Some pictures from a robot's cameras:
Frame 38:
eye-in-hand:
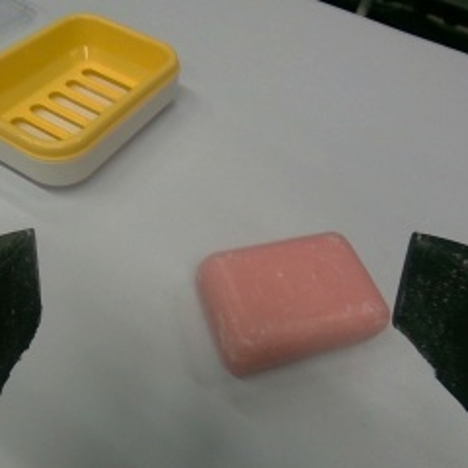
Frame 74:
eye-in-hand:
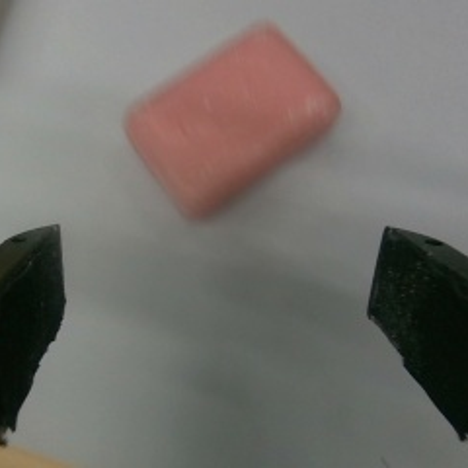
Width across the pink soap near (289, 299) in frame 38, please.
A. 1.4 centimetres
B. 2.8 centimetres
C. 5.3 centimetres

C

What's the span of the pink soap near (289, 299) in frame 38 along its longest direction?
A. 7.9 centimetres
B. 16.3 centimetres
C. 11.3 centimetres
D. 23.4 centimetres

A

